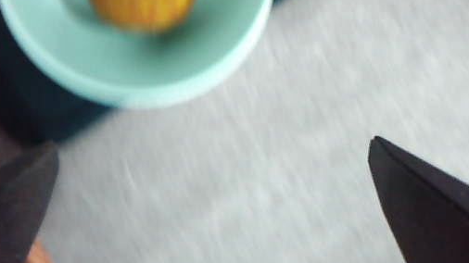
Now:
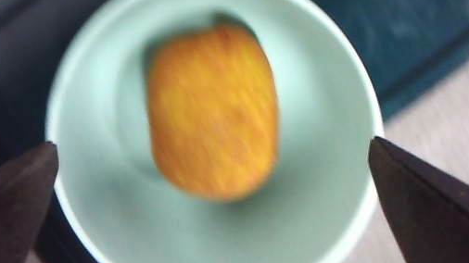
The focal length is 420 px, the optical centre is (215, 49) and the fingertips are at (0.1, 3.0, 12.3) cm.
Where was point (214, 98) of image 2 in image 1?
out of view
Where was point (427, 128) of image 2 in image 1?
[322, 2]
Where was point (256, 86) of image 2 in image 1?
out of view
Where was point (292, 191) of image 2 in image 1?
[203, 28]
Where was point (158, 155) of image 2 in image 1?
out of view
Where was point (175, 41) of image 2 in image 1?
out of view
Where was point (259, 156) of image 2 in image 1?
out of view
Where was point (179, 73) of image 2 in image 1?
out of view
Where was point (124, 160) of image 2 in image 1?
[62, 1]
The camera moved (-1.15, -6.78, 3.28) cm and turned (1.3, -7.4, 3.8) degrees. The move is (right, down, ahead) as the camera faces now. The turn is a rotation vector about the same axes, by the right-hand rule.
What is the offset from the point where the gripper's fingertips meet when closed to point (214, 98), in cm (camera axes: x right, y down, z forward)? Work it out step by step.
Match in image 1: out of view, so can't triangulate
Estimated depth ≈ 17.1 cm
Right of the camera = (x − centre x) × depth ÷ focal length = (214 − 215) × 17.1 ÷ 420 = 0.0 cm
Down from the camera = (y − centre y) × depth ÷ focal length = (98 − 49) × 17.1 ÷ 420 = 2.0 cm
Offset = (right, down, depth) − fingertips = (0.0, 2.0, 17.1) − (0.1, 3.0, 12.3) = (-0.1, -1.0, 4.8) cm
Between the fingers? no
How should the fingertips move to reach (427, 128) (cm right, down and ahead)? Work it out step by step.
Match in image 1: (322, 2)
Lens distortion: small
With the camera's turn undone = (322, 2) rotated by (-1.3, 7.4, -3.8) degrees = (378, 1)
Parallax in y = 1 − 128 = -127 px
Pixels from centre = 1 − 49 = -48 px
Depth = (focal length × move down − pixels from centre × move ahead) ÷ parallax = (420 × (-6.78) − (-48) × 3.28) ÷ (-127) = (-2847.6 − (-157.44)) ÷ (-127) = -2690.16 ÷ (-127) = 21.2 cm
Right of the camera = (x − centre x) × depth ÷ focal length = (427 − 215) × 21.2 ÷ 420 = 10.7 cm
Down from the camera = (y − centre y) × depth ÷ focal length = (128 − 49) × 21.2 ÷ 420 = 4.0 cm
Offset = (right, down, depth) − fingertips = (10.7, 4.0, 21.2) − (0.1, 3.0, 12.3) = (10.6, 1.0, 8.9) cm
Between the fingers? no
